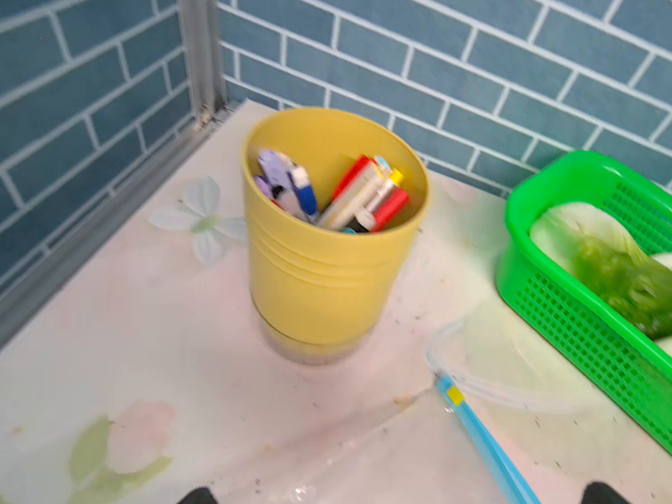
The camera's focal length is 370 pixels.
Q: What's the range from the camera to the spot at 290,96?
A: That's 54.4 centimetres.
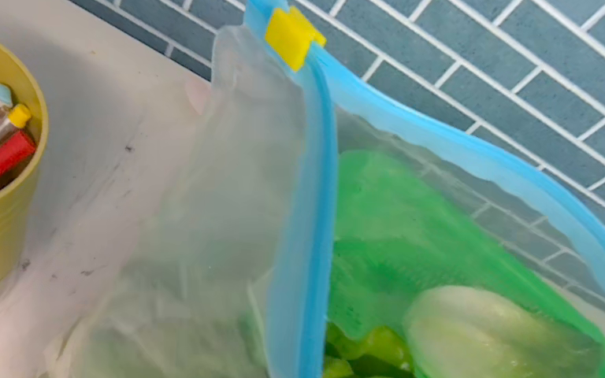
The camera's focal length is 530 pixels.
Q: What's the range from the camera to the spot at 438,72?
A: That's 52.0 centimetres.
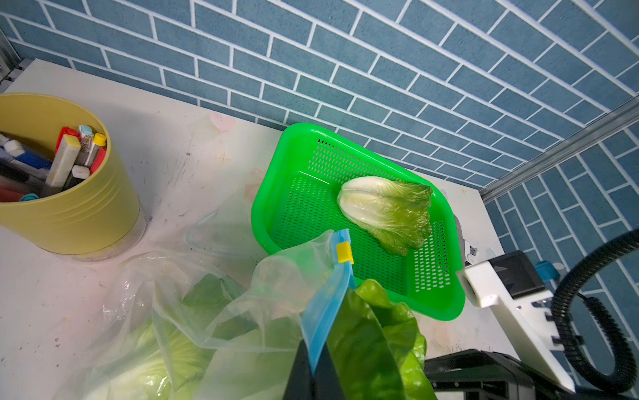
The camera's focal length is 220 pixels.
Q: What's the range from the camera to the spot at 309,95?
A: That's 46.4 centimetres.
